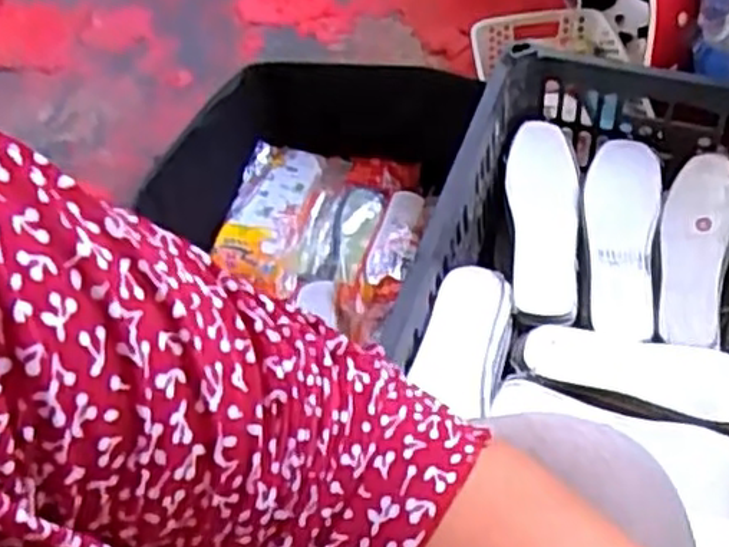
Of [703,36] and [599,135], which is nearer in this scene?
[599,135]

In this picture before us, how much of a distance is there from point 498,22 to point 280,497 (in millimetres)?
1018

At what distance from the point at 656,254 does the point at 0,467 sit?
2.253ft

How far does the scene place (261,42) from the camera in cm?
140.8

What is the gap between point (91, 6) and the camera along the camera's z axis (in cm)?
158.6

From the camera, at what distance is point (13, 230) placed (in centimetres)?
23.0

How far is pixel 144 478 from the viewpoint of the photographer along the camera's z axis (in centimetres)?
25.9

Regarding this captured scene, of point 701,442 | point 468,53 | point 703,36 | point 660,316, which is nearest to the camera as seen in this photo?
point 701,442

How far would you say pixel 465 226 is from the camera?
2.631ft

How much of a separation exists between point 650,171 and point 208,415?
693 mm

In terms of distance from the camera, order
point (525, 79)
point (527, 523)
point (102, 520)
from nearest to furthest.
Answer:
point (102, 520) < point (527, 523) < point (525, 79)

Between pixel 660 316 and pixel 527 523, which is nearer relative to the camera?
pixel 527 523

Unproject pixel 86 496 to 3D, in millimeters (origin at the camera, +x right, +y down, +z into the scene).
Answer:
(-75, 61, 252)

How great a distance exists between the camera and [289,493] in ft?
0.985

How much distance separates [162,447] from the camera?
0.861 feet

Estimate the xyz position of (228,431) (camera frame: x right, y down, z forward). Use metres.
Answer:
(-0.041, 0.048, 0.278)

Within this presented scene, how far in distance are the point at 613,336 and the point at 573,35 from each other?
1.962 ft

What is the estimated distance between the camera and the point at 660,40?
112.5 cm

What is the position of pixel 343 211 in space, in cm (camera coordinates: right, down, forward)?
(-2.3, -7.5, 106.6)

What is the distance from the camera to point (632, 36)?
4.012ft

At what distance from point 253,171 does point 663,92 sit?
1.714 ft

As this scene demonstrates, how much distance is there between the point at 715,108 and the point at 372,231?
0.418m

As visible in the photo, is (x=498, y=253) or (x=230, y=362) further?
(x=498, y=253)
